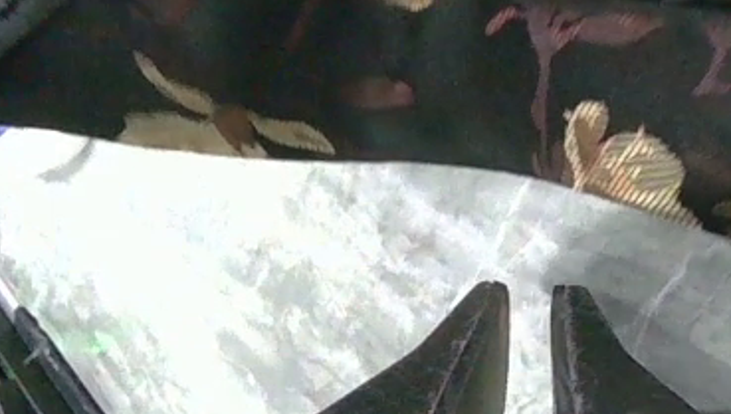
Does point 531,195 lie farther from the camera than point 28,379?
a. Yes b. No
b.
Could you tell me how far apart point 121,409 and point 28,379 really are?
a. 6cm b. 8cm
a.
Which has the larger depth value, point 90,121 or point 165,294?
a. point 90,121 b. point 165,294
b.
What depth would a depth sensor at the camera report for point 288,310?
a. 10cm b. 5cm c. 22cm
c.
